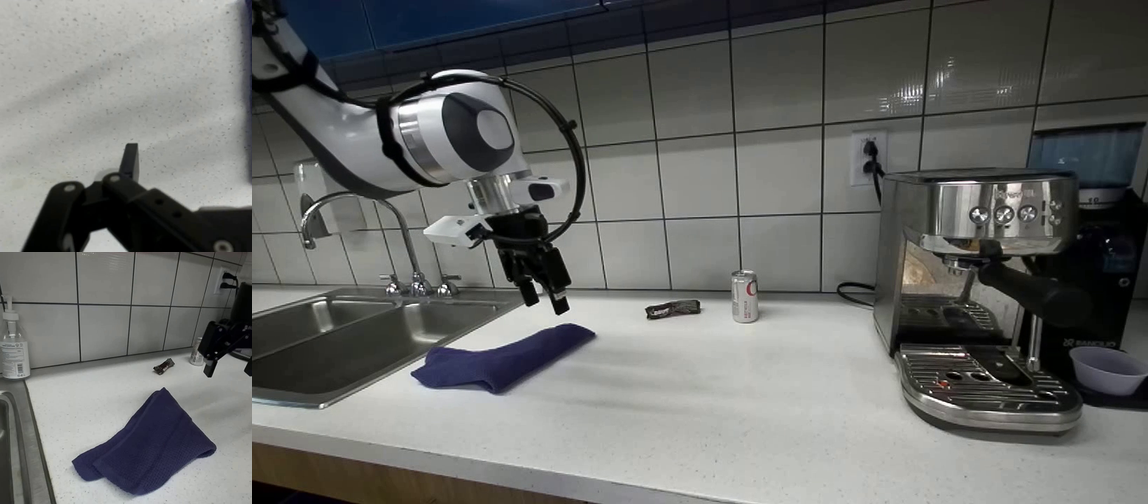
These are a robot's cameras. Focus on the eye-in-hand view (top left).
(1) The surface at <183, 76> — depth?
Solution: Approximately 10.4 inches.
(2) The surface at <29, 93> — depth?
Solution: Approximately 11.8 inches.
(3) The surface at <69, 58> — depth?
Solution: Approximately 10.7 inches.
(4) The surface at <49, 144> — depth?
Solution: Approximately 12.9 inches.
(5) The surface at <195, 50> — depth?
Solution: Approximately 9.8 inches.
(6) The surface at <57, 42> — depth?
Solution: Approximately 10.5 inches.
